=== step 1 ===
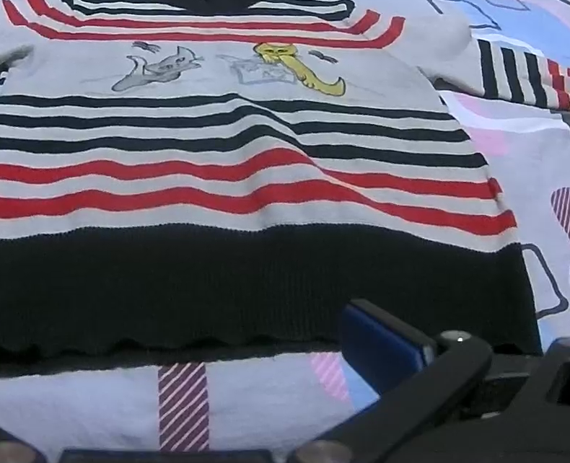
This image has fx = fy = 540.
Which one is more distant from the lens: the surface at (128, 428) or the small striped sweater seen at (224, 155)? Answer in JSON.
{"answer": "small striped sweater seen at (224, 155)"}
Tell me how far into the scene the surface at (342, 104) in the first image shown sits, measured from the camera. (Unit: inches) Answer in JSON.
{"answer_in": 19.5}
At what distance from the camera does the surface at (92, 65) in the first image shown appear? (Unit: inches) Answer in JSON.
{"answer_in": 18.8}
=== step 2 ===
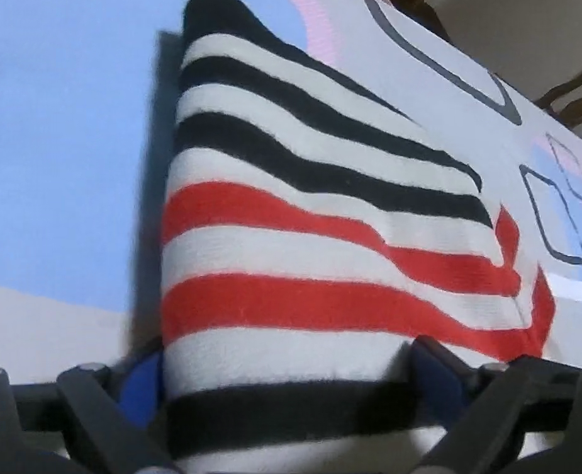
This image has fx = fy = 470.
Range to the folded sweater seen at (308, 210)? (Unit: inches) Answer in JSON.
{"answer_in": 7.0}
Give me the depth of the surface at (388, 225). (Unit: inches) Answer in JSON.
{"answer_in": 8.1}
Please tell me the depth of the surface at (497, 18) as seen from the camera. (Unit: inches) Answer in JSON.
{"answer_in": 104.0}
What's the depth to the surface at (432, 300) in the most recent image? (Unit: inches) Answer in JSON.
{"answer_in": 7.4}
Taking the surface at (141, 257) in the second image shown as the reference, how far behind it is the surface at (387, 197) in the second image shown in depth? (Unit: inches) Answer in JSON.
{"answer_in": 2.0}
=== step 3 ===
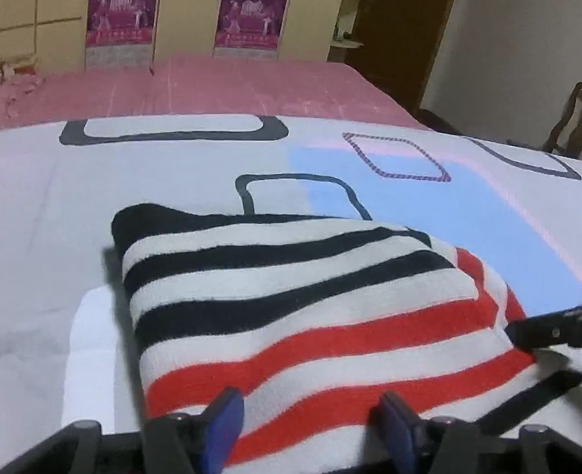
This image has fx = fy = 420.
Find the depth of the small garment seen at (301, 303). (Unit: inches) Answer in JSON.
{"answer_in": 7.6}
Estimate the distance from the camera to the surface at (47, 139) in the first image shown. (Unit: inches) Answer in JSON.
{"answer_in": 15.0}
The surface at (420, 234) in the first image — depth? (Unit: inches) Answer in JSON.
{"answer_in": 14.9}
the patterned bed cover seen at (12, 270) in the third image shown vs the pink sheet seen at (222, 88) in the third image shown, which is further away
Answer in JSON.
{"answer": "pink sheet"}
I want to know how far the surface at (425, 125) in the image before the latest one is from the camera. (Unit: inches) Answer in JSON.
{"answer_in": 13.7}
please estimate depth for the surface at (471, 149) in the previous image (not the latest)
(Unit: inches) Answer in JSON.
{"answer_in": 15.0}
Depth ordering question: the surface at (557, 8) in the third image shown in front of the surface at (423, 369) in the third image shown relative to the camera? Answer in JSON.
{"answer": false}
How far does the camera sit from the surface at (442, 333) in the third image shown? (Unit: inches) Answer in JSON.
{"answer_in": 7.4}
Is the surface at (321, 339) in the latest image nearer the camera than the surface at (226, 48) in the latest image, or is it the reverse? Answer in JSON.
{"answer": "surface at (321, 339) in the latest image"}
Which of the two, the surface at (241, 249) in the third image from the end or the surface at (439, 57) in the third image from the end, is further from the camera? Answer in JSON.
{"answer": "surface at (439, 57) in the third image from the end"}
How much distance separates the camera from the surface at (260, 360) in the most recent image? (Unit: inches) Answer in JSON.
{"answer_in": 6.3}
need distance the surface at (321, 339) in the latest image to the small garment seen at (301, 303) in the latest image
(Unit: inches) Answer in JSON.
{"answer_in": 1.0}
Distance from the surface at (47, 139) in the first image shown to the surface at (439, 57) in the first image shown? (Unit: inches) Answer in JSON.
{"answer_in": 18.8}
